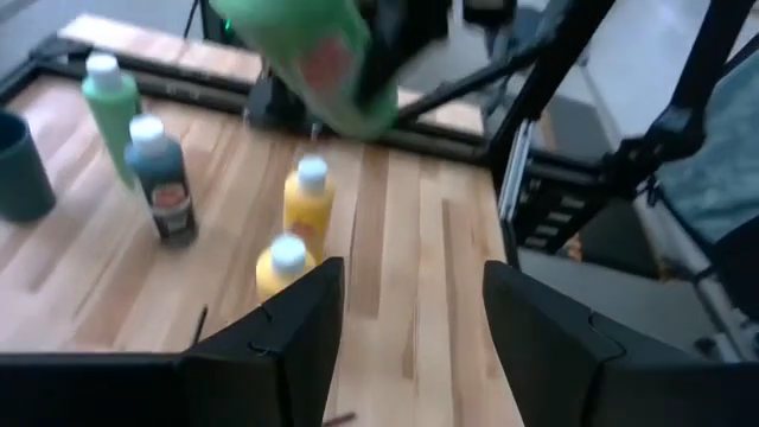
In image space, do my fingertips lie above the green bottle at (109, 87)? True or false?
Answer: false
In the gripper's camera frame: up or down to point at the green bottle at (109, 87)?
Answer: up
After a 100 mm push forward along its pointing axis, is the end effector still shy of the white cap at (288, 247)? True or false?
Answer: true
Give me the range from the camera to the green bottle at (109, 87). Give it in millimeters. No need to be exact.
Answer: 394
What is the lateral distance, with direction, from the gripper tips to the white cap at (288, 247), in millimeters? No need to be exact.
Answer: left 83
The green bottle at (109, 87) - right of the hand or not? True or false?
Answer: false
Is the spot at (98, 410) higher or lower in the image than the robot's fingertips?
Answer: lower
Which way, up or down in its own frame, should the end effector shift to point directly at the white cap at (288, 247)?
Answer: down
